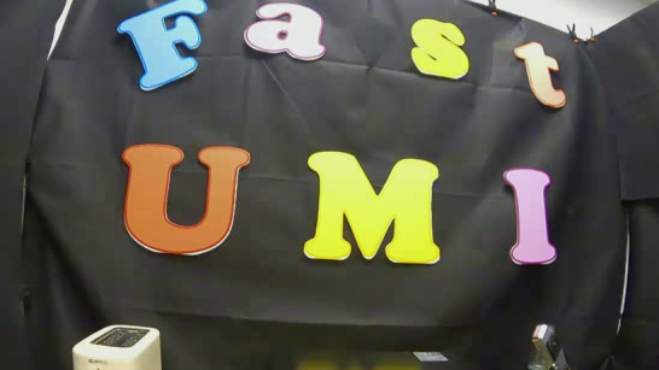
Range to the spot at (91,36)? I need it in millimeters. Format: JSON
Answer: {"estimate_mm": 888}
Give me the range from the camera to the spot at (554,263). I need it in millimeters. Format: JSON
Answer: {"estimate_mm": 928}
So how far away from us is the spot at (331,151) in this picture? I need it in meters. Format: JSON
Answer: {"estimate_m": 0.920}
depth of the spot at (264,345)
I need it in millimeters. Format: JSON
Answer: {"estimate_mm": 776}
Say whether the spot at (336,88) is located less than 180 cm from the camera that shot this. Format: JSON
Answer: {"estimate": true}
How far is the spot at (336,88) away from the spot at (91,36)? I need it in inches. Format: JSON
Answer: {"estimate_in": 28.1}
